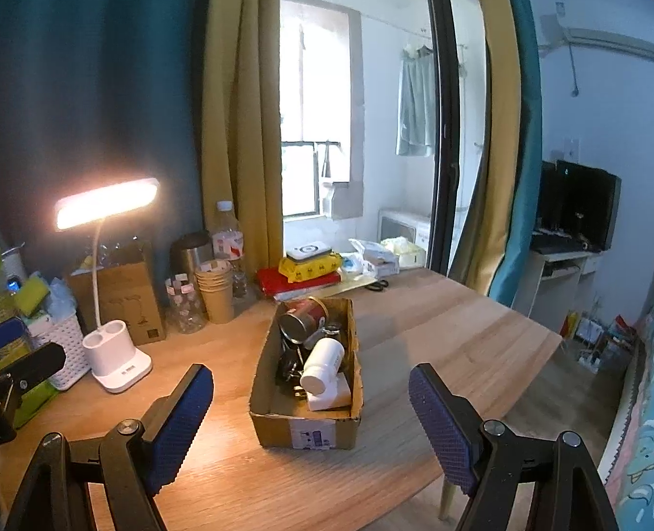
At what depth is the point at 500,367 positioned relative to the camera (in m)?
0.422

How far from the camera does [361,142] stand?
95.51 inches

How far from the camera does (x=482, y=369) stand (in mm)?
425

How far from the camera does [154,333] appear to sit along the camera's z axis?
0.493 metres

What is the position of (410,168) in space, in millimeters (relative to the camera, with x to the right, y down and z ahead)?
(797, -936, 2676)

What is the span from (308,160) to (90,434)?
8.116 ft

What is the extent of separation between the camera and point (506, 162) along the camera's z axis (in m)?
0.974

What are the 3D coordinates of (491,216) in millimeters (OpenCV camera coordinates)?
(682, -212, 1092)

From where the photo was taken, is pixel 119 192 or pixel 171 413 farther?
pixel 119 192

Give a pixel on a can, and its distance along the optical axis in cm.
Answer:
(303, 317), 45.2 cm

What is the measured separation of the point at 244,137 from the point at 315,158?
6.601 feet

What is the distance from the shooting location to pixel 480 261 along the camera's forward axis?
1.180 m

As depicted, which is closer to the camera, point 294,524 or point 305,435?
point 294,524

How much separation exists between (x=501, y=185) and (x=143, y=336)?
4.147 ft

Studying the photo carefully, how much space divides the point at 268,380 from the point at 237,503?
0.576 feet

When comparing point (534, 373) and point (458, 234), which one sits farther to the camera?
point (458, 234)

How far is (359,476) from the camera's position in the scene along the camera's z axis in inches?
10.73

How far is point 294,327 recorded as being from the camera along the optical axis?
45.4cm

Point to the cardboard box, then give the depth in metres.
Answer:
(305, 428), 0.285 metres
